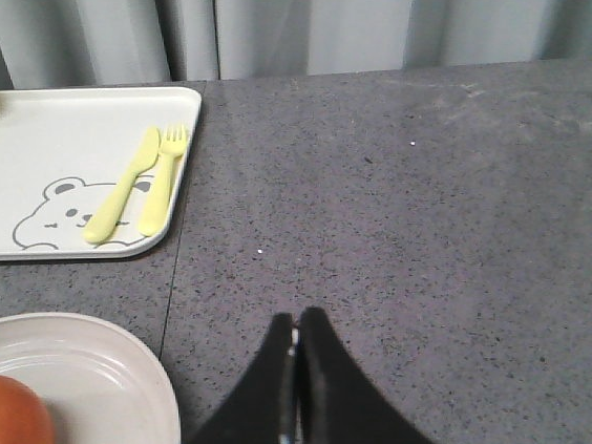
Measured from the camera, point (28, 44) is 59.8 cm away.
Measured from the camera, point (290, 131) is 53.4 cm away.
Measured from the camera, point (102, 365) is 31.8 cm away.
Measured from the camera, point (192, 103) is 57.1 cm away.
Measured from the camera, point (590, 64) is 63.3 cm away.
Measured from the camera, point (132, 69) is 62.4 cm away.
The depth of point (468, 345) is 33.0 cm.
